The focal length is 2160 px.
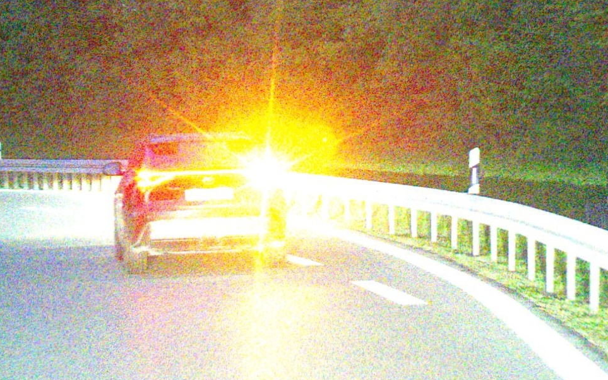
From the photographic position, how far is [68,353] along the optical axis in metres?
15.6

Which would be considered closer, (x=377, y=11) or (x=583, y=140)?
(x=583, y=140)

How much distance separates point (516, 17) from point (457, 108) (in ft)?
11.2

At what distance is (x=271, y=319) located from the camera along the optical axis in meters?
18.4

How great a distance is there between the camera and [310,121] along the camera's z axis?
48.8m

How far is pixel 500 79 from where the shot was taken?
127 feet

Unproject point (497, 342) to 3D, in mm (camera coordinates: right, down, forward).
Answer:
(1433, 1121, 16003)

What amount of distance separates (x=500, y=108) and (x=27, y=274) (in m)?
16.0

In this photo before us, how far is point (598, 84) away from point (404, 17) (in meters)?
5.68

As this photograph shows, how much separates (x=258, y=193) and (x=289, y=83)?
26565mm

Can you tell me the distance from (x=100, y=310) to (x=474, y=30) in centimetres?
2073

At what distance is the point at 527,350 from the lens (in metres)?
15.6

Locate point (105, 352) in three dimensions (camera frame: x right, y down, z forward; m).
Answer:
(-1.44, 1.17, 15.65)

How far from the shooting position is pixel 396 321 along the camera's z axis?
58.3 feet

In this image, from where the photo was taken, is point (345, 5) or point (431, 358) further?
point (345, 5)

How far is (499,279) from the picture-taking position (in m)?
22.3

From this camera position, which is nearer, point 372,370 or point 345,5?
point 372,370

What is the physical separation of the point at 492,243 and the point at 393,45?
18.1m

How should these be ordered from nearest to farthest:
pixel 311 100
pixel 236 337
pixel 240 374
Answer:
1. pixel 240 374
2. pixel 236 337
3. pixel 311 100

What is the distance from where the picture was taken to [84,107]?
61522 millimetres

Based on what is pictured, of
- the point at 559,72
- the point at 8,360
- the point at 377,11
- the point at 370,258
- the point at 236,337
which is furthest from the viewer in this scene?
the point at 377,11

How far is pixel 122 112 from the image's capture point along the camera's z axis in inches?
2319

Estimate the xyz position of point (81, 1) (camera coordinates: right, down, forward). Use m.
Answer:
(-6.27, -5.27, 60.94)
